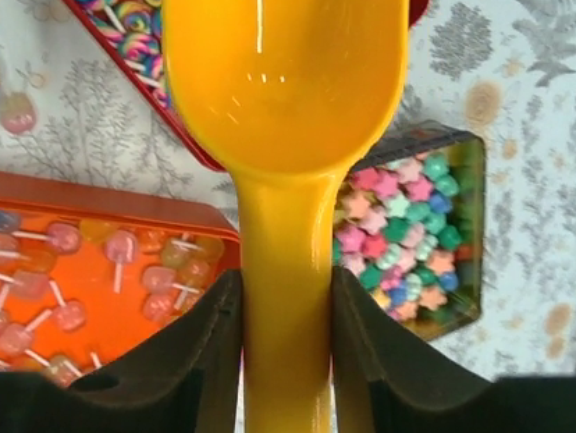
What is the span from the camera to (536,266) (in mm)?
565

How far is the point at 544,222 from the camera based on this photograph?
0.546m

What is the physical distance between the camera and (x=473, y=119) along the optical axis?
1.525 ft

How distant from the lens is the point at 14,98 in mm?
320

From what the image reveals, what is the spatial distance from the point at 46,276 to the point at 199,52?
27.9cm

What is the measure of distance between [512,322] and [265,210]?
0.526 m

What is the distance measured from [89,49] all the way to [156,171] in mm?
88

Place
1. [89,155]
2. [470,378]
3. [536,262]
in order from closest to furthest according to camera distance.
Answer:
[470,378] < [89,155] < [536,262]

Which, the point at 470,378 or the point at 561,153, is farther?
the point at 561,153

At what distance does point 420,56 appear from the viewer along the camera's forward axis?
0.423 m

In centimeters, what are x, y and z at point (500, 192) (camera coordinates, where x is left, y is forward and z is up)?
(-19.8, 50.8, 2.2)

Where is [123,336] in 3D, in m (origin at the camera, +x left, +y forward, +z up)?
(0.119, 0.397, -0.087)

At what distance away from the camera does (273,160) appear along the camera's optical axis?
12.8cm

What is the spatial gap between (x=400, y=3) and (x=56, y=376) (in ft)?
1.166

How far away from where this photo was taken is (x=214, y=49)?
131mm

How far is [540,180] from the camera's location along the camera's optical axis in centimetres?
52.3

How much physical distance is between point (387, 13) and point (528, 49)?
39.3 centimetres

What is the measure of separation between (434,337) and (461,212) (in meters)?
0.111

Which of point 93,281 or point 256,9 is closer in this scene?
point 256,9

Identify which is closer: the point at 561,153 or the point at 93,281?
the point at 93,281

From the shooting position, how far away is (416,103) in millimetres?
437

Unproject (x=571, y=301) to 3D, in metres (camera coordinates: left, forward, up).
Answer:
(-0.319, 0.609, -0.095)

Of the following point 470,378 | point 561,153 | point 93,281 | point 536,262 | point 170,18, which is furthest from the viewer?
point 536,262
